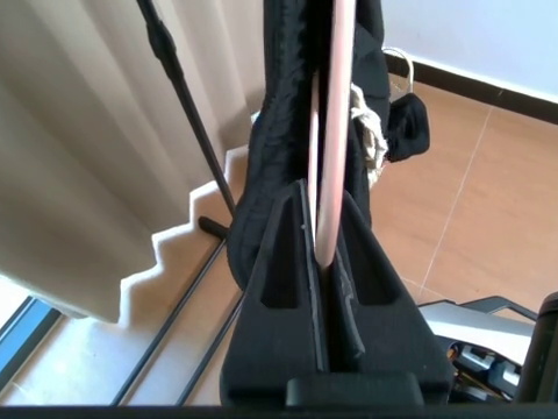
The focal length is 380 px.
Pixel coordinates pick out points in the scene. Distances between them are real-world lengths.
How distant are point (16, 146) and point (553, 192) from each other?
4.989 feet

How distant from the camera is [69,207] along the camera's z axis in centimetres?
85.6

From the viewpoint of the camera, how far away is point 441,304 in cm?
90.9

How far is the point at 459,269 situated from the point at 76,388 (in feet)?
3.99

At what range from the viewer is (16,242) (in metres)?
0.79

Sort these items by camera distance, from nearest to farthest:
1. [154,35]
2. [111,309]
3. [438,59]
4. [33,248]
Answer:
[154,35] < [33,248] < [111,309] < [438,59]

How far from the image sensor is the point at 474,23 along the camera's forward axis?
1.31 meters

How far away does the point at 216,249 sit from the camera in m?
1.29

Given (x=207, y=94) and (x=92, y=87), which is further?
(x=207, y=94)

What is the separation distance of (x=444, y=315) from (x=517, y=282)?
1.380 ft

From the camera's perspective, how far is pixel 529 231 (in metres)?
1.22

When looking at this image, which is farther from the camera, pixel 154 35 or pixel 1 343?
pixel 1 343

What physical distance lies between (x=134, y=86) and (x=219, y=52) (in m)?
0.28

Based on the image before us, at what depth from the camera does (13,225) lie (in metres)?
0.79

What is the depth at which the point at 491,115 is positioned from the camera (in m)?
1.46

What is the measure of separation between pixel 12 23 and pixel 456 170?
1312mm

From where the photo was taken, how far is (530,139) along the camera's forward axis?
138.7cm

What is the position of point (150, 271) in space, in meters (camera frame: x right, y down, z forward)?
(-0.431, 0.209, 1.288)

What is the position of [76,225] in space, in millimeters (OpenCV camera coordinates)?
(-484, 37, 915)

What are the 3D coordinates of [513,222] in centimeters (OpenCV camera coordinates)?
(77.2, 4.4, 123.6)

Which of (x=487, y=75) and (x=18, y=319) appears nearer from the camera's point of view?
(x=18, y=319)

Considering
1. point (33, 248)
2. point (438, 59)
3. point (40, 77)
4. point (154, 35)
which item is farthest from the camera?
point (438, 59)

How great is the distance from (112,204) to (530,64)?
1.46m
